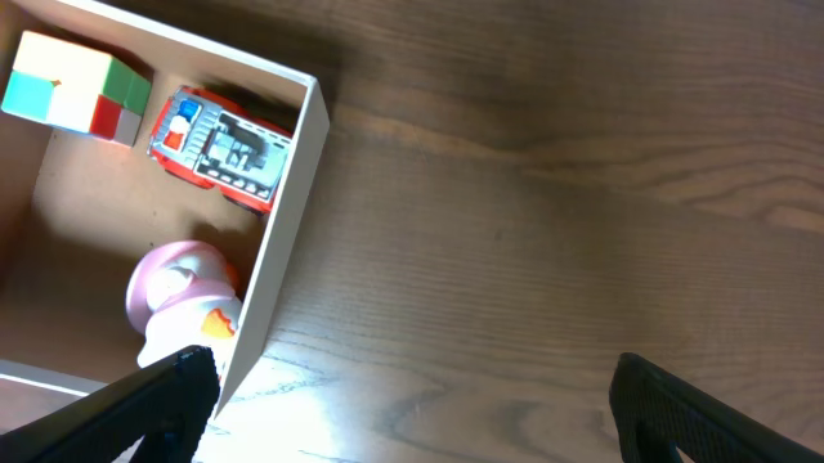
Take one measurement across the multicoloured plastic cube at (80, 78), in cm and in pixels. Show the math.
True size ≈ 4.8 cm
Edge pixels: (67, 128), (89, 49)
Size in the image = sqrt((89 - 67)^2 + (128 - 49)^2) = 82 px
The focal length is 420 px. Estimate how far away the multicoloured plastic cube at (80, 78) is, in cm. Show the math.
Depth = focal length * true size / size in the image = 420 * 4.8 / 82 = 24.6 cm
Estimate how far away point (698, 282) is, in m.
0.350
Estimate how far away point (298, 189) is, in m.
0.264
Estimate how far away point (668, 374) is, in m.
0.079
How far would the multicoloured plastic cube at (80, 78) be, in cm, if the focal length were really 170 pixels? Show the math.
Depth = focal length * true size / size in the image = 170 * 4.8 / 82 = 10.0 cm
